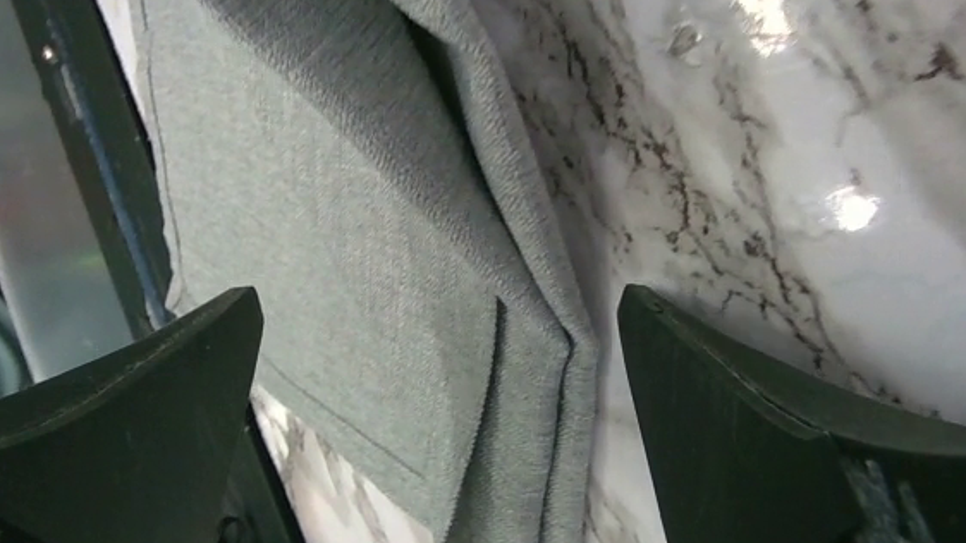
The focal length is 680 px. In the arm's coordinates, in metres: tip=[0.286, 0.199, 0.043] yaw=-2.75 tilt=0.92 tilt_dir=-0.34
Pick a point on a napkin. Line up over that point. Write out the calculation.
Napkin: pixel (306, 195)
Where the gripper would land: (478, 286)
Offset right in the picture: about -0.104 m
Offset up in the picture: about -0.003 m
Picture right, in the arm's axes = (cos(yaw), sin(yaw)) = (cos(-2.75), sin(-2.75)) = (-0.924, -0.382)
Picture up, in the arm's axes = (-sin(yaw), cos(yaw)) = (0.382, -0.924)
Move = offset right * picture right + offset up * picture up = -0.104 * (-0.924, -0.382) + (-0.003) * (0.382, -0.924) = (0.095, 0.042) m
Target = tip + move = (0.286, 0.199) + (0.095, 0.042) = (0.381, 0.241) m
Distance to move = sqrt(0.095^2 + 0.042^2) = 0.104 m
Lined up already (within 0.02 m)? 0.104 >= 0.02, so no
